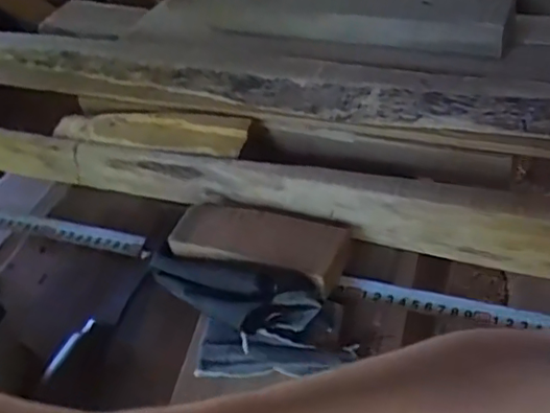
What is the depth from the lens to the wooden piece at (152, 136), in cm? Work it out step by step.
Opposite edges: (60, 120), (246, 139)
Physical size across the view ≈ 17.9 cm
Size in pixels = √((246 - 60)² + (139 - 120)²) = 187 px
Focal length ≈ 600 px
Depth = focal length · physical size / size in pixels = 600 · 17.9 / 187 = 57.4 cm
